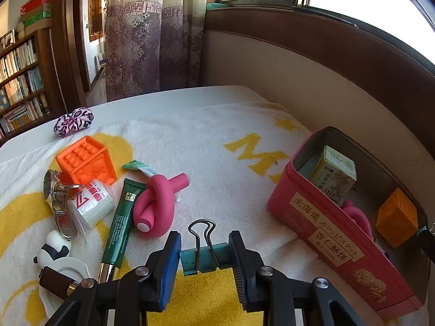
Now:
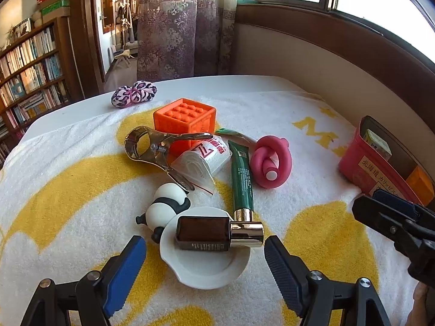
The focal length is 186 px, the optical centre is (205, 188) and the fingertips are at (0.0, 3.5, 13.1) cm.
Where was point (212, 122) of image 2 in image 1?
[108, 160]
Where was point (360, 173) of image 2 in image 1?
[293, 215]
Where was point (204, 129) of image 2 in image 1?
[96, 170]
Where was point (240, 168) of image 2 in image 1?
[118, 216]
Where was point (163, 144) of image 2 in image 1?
[61, 188]
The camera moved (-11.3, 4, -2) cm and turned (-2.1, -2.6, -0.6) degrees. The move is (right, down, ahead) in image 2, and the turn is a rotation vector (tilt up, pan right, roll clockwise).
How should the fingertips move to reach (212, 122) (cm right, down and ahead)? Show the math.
Match in image 1: (108, 160)
Lens distortion: too large to triangulate
Depth ≈ 21.7 cm
Right of the camera ≈ 1.0 cm
Down from the camera ≈ -8.0 cm
From the fingertips = (right, down, depth) − fingertips = (1.0, -8.0, 21.7) − (0.0, 3.5, 13.1) = (1.0, -11.5, 8.6) cm
If I closed now, would that point be between the fingertips? no
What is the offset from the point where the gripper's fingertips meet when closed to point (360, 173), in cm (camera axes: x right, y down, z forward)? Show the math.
Match in image 1: (293, 215)
Lens distortion: too large to triangulate
Depth ≈ 18.4 cm
Right of the camera ≈ 20.7 cm
Down from the camera ≈ -1.9 cm
From the fingertips = (right, down, depth) − fingertips = (20.7, -1.9, 18.4) − (0.0, 3.5, 13.1) = (20.7, -5.4, 5.3) cm
If I closed now, would that point be between the fingertips? no
